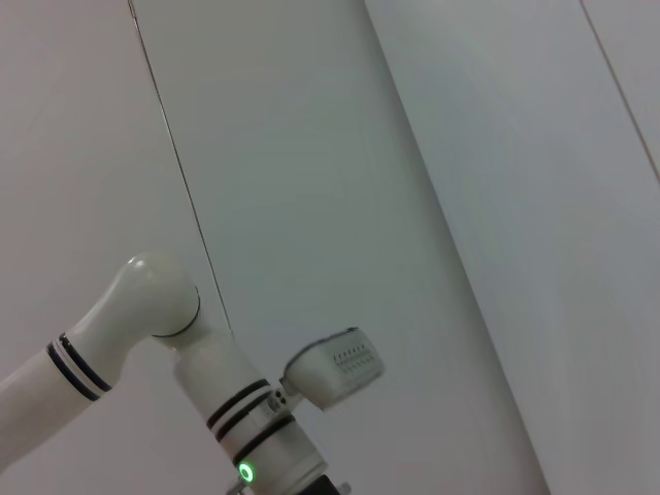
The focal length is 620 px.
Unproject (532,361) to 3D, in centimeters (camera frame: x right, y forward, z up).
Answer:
(26.8, 86.0, -15.4)

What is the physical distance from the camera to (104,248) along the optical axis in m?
0.872

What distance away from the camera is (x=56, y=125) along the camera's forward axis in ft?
2.887

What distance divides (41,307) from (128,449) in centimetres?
22.1

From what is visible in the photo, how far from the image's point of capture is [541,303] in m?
0.811

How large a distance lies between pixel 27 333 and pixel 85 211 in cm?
17.8

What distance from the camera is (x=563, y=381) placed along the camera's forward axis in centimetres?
81.1

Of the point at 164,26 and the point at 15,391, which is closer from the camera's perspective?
the point at 15,391

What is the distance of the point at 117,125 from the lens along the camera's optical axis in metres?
0.899

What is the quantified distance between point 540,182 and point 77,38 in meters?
0.670

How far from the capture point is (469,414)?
0.945 meters

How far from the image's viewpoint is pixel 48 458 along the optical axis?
31.54 inches

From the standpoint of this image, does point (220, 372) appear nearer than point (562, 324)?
Yes

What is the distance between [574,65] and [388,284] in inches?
16.54

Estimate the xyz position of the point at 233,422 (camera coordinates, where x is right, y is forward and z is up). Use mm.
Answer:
(-80, 485, -134)

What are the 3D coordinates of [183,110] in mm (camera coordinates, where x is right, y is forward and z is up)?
(-227, 925, 204)

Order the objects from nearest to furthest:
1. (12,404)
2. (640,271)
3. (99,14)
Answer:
(12,404) < (640,271) < (99,14)

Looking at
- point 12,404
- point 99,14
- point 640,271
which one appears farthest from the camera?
point 99,14

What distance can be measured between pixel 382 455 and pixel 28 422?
55.7 cm

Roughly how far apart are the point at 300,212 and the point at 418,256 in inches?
7.75

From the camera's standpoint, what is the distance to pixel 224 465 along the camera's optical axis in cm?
85.3

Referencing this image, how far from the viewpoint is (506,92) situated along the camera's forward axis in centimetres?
77.6

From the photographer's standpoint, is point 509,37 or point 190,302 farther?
point 509,37
